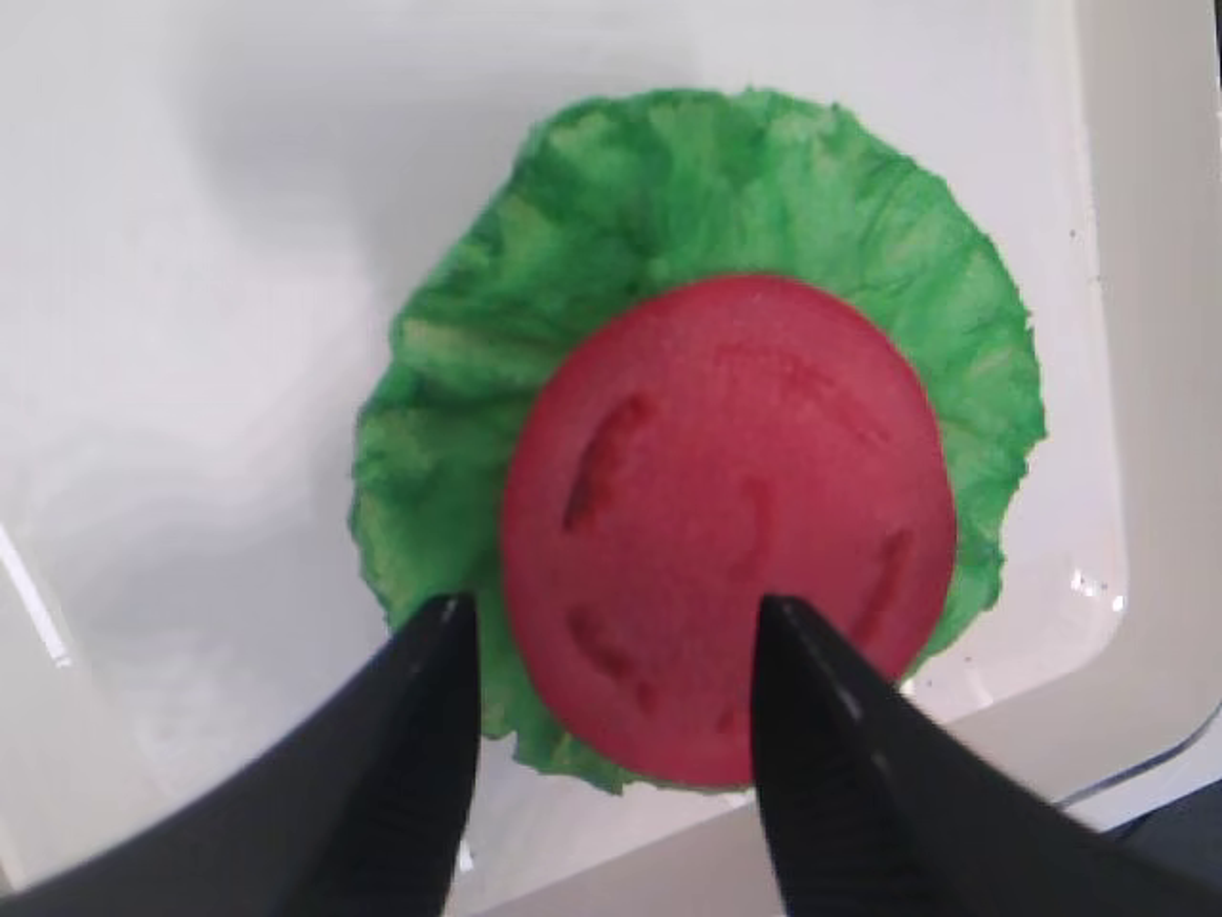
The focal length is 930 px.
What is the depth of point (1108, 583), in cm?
21.3
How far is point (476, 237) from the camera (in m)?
0.136
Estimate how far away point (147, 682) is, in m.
0.159
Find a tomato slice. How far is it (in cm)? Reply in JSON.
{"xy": [732, 449], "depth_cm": 14.6}
